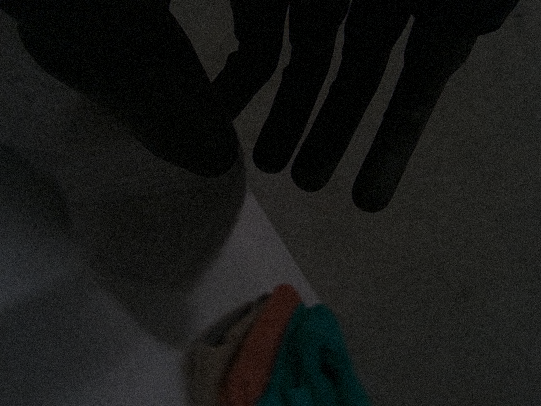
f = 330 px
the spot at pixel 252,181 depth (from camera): 75.0 cm.
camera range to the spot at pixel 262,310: 41.4 cm.
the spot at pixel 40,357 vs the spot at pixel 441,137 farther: The spot at pixel 441,137.
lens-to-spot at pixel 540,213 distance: 57.4 cm.
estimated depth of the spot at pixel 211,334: 42.4 cm.
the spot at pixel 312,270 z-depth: 74.5 cm.
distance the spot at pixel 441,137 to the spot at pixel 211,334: 51.6 cm.
